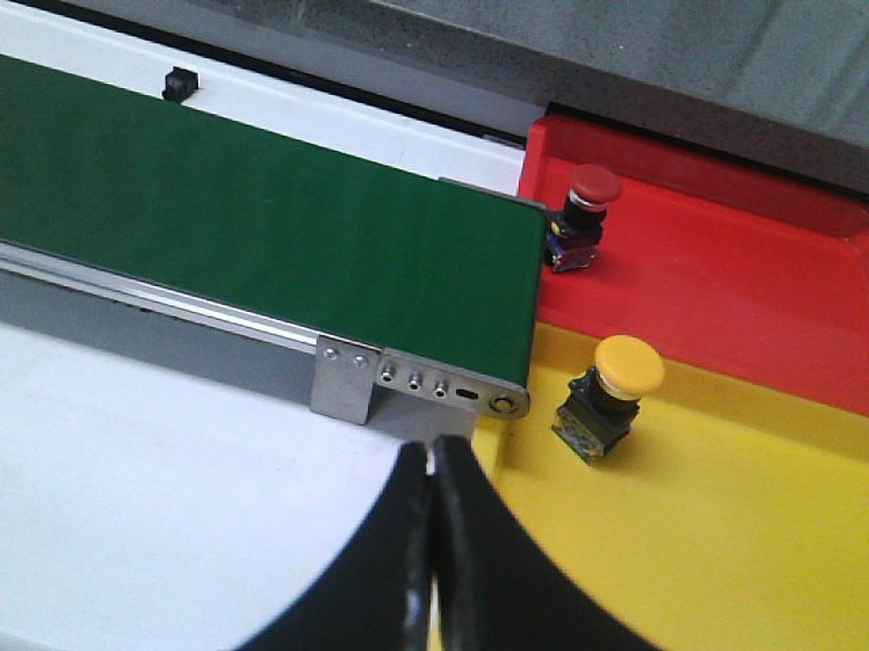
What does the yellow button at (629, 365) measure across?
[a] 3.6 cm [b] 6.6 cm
[a] 3.6 cm
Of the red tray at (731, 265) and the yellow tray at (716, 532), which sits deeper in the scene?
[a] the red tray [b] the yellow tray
[a] the red tray
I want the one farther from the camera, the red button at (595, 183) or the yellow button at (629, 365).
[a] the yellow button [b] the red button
[b] the red button
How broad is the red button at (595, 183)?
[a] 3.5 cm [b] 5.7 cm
[a] 3.5 cm
